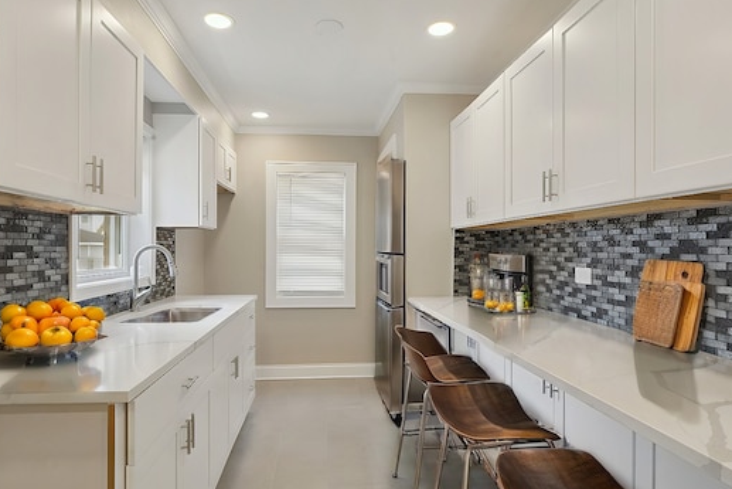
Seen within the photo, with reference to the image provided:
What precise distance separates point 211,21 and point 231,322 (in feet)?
5.64

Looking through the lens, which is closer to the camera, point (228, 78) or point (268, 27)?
point (268, 27)

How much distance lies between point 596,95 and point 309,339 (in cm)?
346

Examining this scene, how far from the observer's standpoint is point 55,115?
51.8 inches

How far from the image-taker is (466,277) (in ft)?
11.2

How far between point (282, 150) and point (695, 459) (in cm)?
414

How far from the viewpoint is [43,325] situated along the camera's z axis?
1.36 m

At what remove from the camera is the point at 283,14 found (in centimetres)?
236

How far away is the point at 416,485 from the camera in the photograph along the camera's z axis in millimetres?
2088

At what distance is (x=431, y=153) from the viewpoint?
3408 mm

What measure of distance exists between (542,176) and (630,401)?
1.18 m

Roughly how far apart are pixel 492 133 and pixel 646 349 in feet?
4.79

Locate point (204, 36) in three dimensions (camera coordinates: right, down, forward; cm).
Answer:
(-97, -124, 259)

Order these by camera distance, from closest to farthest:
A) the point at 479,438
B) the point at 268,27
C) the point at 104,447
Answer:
the point at 104,447, the point at 479,438, the point at 268,27

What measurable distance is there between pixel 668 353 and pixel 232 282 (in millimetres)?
3681

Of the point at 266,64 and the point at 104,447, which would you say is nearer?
the point at 104,447

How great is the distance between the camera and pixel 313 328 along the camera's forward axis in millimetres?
4445

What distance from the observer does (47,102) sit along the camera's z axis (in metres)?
1.27

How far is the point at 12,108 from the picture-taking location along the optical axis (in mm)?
1115

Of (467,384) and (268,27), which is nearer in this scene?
(467,384)

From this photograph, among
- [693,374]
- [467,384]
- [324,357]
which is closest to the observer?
[693,374]

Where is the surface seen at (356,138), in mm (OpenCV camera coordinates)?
(-110, -1102, 4574)

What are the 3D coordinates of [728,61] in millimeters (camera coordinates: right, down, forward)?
(884, -447, 1126)
